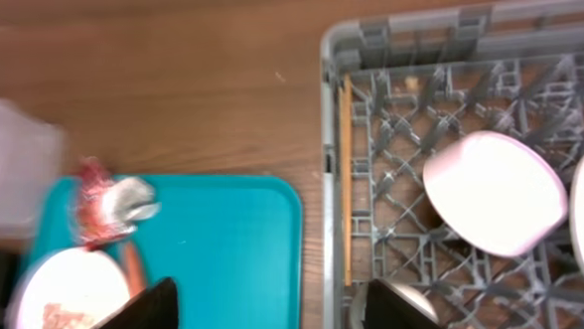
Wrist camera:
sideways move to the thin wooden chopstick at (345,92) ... Right: 0.092 m.
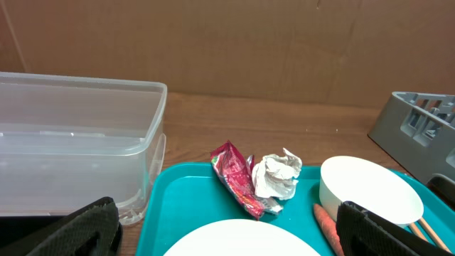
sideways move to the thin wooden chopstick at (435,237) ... Right: 0.256 m.
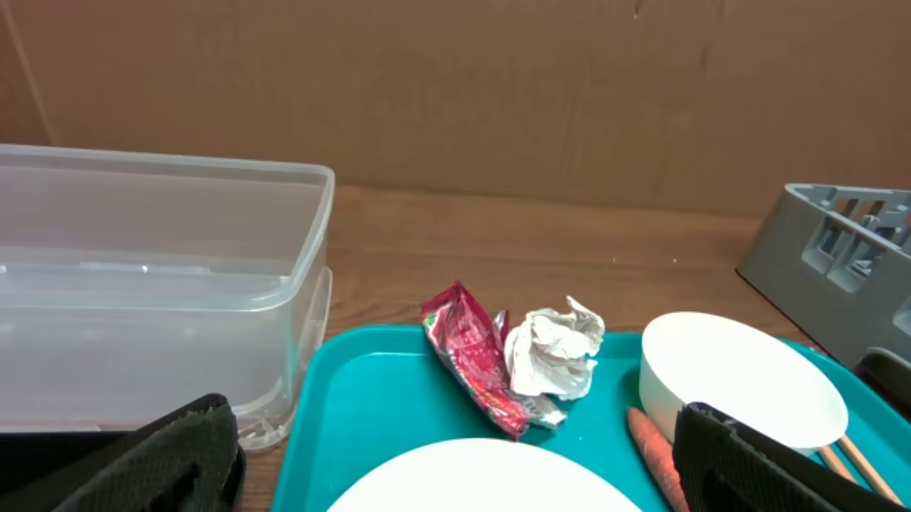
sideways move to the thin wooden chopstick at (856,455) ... Right: 0.256 m.
